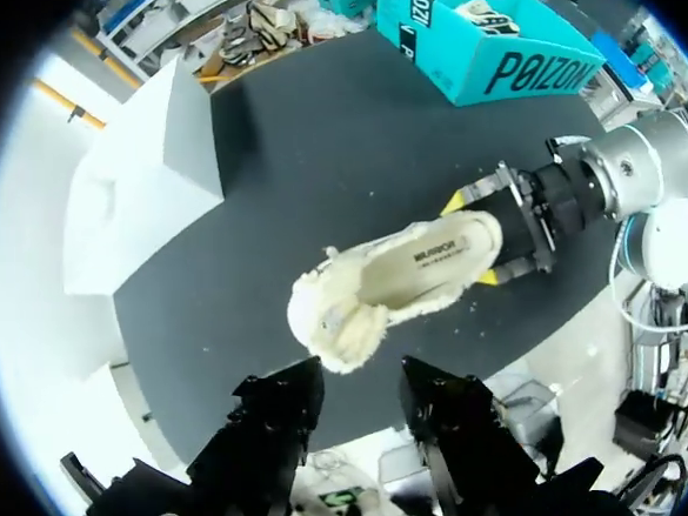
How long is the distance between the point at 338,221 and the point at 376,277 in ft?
0.297

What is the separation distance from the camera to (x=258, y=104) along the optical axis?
367mm

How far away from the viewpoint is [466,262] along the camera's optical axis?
26.1cm

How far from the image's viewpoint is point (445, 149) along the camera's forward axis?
0.310 meters

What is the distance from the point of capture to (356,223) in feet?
1.029

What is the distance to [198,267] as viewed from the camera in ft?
1.112

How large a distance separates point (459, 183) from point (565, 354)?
1.305 meters

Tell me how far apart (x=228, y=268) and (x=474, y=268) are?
0.321 meters

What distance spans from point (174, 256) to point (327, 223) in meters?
0.270

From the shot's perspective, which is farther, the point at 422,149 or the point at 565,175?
the point at 422,149

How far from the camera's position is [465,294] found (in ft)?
0.932

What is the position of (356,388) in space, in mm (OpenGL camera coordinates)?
(14, -167, -288)

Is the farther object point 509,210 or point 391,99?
point 391,99

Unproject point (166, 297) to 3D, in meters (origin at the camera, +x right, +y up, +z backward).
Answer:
(-0.307, -0.062, -0.342)

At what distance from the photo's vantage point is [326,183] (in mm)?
327

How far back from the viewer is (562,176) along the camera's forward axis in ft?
0.528

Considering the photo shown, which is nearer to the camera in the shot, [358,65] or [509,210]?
[509,210]

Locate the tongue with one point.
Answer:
(344, 336)
